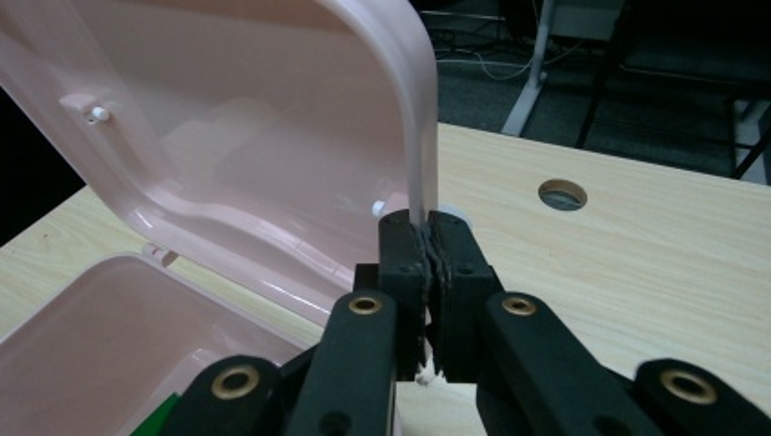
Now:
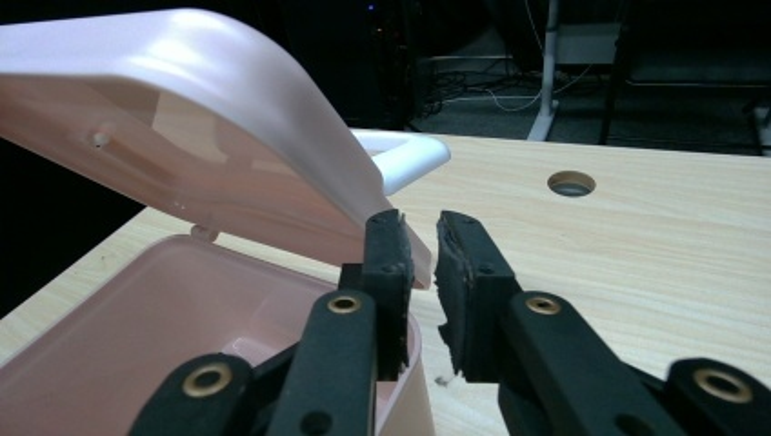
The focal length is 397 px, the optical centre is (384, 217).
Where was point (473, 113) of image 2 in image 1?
[459, 78]
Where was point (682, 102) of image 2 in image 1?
[668, 87]
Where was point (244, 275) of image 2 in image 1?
[204, 306]
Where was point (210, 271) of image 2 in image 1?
[165, 292]
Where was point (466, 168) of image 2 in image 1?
[454, 164]
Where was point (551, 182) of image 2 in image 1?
[542, 190]
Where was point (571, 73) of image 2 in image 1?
[564, 44]
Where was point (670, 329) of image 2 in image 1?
hidden
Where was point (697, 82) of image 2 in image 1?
[689, 74]
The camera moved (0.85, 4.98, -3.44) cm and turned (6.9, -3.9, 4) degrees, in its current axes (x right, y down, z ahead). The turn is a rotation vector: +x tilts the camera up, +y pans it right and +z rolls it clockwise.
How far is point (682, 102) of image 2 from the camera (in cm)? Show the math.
Match in image 1: (668, 87)
Lens distortion: small
Without the rotation = (668, 87) rotated by (-6.9, 3.9, -4) degrees = (691, 112)
Parallax in y = 112 - 102 = 10 px
Pixels from centre = 112 - 217 = -105 px
Depth = (focal length × move down - pixels from centre × move ahead) / parallax = (397 × 4.98 - (-105) × (-3.44)) / 10 = (1977.06 - 361.2) / 10 = 1615.86 / 10 = 161.6 cm
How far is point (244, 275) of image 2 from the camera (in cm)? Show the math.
Match in image 1: (204, 306)
Lens distortion: small
Without the rotation = (204, 306) rotated by (-6.9, 3.9, -4) degrees = (238, 366)
Parallax in y = 366 - 275 = 91 px
Pixels from centre = 366 - 217 = 149 px
Depth = (focal length × move down - pixels from centre × move ahead) / parallax = (397 × 4.98 - 149 × (-3.44)) / 91 = (1977.06 - (-512.56)) / 91 = 2489.62 / 91 = 27.4 cm
